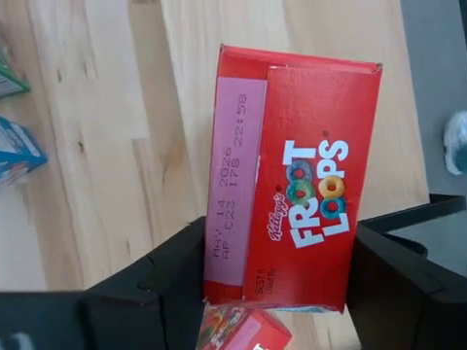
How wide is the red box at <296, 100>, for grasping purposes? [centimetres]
4.1
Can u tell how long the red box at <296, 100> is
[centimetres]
6.9
